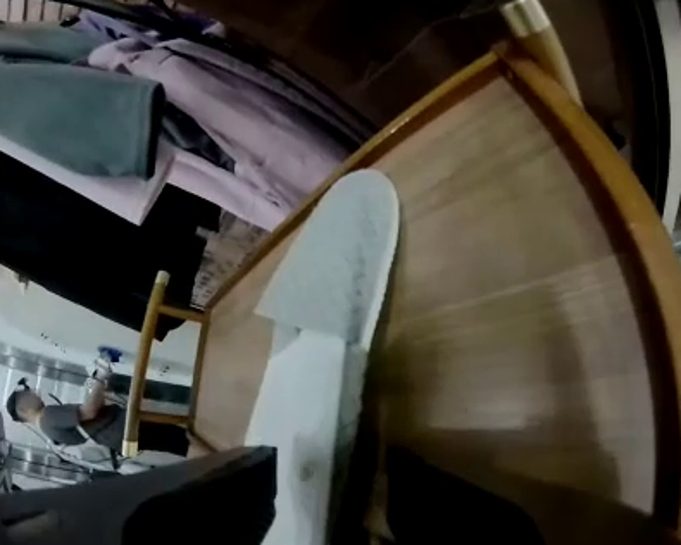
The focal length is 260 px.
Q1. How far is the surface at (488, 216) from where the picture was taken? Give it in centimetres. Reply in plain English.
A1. Measured from the camera, the surface at (488, 216) is 11.7 centimetres away.

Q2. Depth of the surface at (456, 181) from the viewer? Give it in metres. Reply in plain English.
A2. Relative to the camera, the surface at (456, 181) sits at a depth of 0.139 metres.

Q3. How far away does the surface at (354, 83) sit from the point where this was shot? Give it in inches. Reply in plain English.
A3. The distance from the camera to the surface at (354, 83) is 9.5 inches.

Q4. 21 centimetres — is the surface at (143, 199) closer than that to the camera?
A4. No.

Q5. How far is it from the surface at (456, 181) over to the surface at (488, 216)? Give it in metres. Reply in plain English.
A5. Measured point to point, the surface at (456, 181) and the surface at (488, 216) are 0.033 metres apart.

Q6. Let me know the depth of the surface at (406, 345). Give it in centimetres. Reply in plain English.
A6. The distance between the lens and the surface at (406, 345) is 12.7 centimetres.

